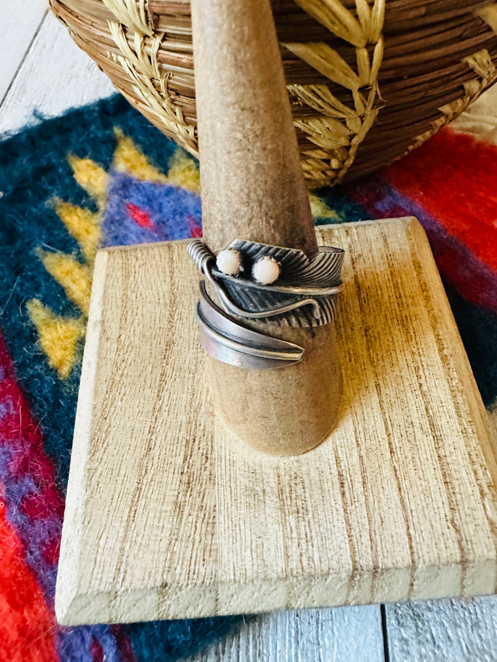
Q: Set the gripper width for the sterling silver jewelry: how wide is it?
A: I'd put it at 2.4 centimeters.
